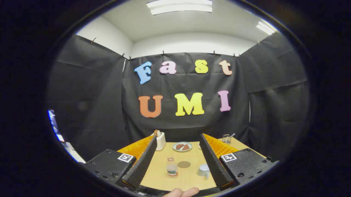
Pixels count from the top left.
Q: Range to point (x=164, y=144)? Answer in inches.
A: ~32in
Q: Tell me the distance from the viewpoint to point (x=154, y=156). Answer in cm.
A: ~61cm
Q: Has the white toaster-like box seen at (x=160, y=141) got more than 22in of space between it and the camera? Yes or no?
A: yes
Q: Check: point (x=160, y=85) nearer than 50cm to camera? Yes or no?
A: no
